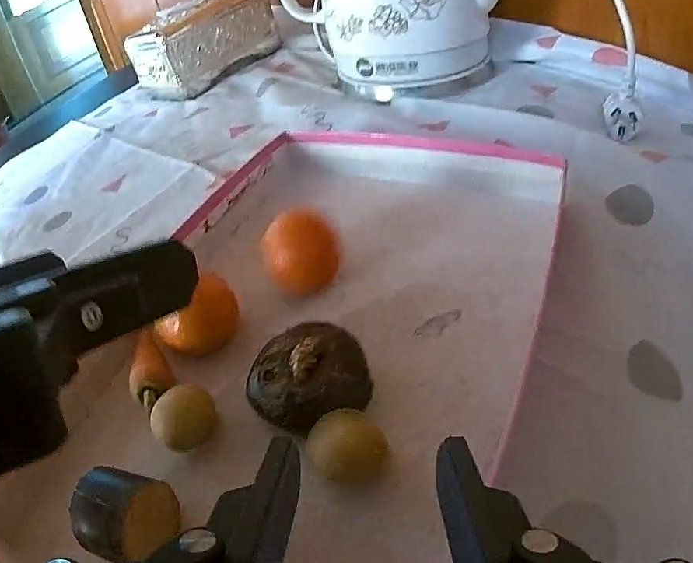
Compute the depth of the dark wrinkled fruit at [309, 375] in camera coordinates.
Its depth is about 169 mm.
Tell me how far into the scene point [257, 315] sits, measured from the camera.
About 229 mm.
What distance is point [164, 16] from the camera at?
490 mm, roughly.
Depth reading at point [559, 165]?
Around 231 mm.
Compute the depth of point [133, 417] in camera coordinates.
Its depth is about 197 mm.
